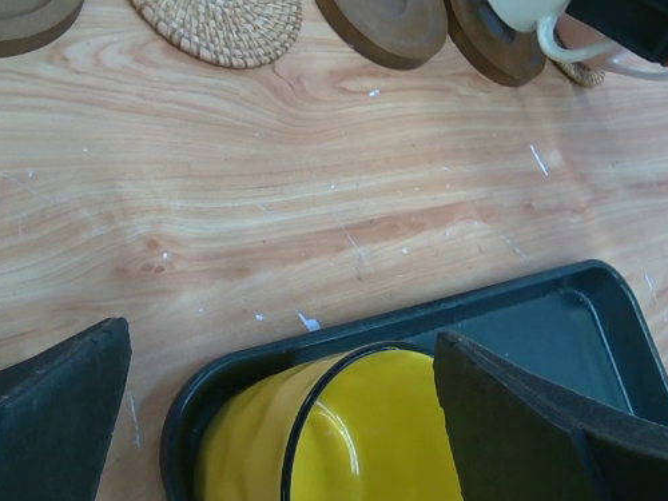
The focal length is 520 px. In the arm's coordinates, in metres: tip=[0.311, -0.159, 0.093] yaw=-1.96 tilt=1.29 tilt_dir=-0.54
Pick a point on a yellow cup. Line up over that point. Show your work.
Yellow cup: at (329, 488)
Spot straight below the gripper: (207, 370)
Offset right in the picture ≈ 0.066 m
Offset up in the picture ≈ -0.041 m
Picture right, in the arm's axes = (cos(yaw), sin(yaw)) = (cos(-1.96), sin(-1.96)) = (-0.379, -0.925)
Picture up, in the arm's axes = (-sin(yaw), cos(yaw)) = (0.925, -0.379)
Move = offset right · picture right + offset up · picture up = 0.066 · (-0.379, -0.925) + (-0.041) · (0.925, -0.379) = (-0.063, -0.046) m
New position = tip + move = (0.311, -0.159) + (-0.063, -0.046) = (0.248, -0.205) m
Length of the move = √((-0.063)² + (-0.046)²) = 0.078 m
Lined up before the move (within 0.02 m)? 0.078 ≥ 0.02, so no
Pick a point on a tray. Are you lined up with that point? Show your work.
Tray: at (569, 323)
Spot straight below the gripper: (207, 370)
Offset right in the picture ≈ 0.263 m
Offset up in the picture ≈ 0.065 m
Picture right, in the arm's axes = (cos(yaw), sin(yaw)) = (cos(-1.96), sin(-1.96)) = (-0.379, -0.925)
Picture up, in the arm's axes = (-sin(yaw), cos(yaw)) = (0.925, -0.379)
Move = offset right · picture right + offset up · picture up = 0.263 · (-0.379, -0.925) + 0.065 · (0.925, -0.379) = (-0.040, -0.268) m
New position = tip + move = (0.311, -0.159) + (-0.040, -0.268) = (0.271, -0.427) m
Length of the move = √((-0.040)² + (-0.268)²) = 0.271 m
Lined up (within 0.02 m)? 0.271 ≥ 0.02, so no
